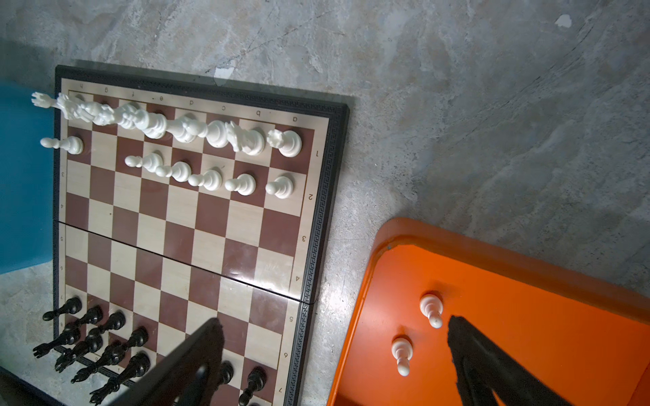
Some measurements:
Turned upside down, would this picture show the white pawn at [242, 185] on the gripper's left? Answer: no
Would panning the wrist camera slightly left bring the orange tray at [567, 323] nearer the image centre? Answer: no
